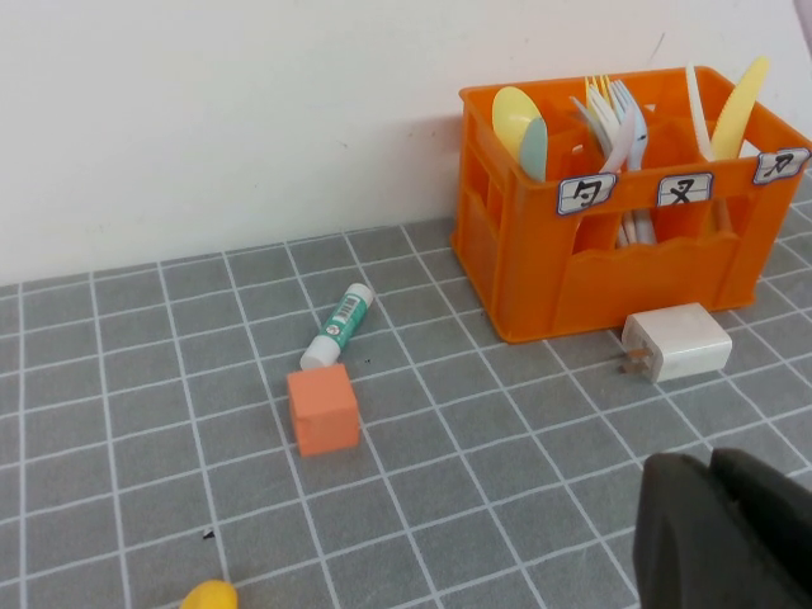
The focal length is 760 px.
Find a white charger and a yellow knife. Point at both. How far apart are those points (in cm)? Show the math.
White charger: pixel (675, 344), depth ≈ 51.2 cm
Yellow knife: pixel (739, 107), depth ≈ 54.6 cm
Gap across the image ≈ 17.6 cm
Depth gap = 54.6 - 51.2 = 3.4 cm
Straight-line distance = sqrt(gap across the image^2 + depth gap^2) = sqrt(17.6^2 + 3.4^2) = 17.9 cm
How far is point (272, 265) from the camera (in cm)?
61.5
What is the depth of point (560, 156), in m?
0.53
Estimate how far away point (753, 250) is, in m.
0.54
